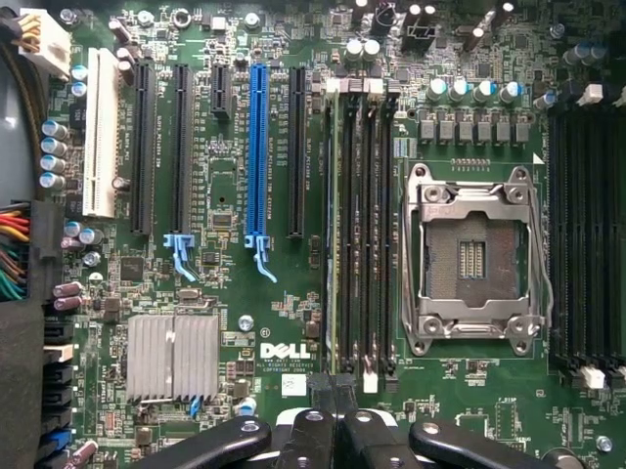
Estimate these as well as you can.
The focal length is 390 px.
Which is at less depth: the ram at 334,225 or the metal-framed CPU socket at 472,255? The ram
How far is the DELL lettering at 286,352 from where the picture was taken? 209 millimeters
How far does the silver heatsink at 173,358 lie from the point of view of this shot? 199 millimeters
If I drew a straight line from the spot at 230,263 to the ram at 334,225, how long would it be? 64 millimeters
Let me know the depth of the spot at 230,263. 209 millimeters
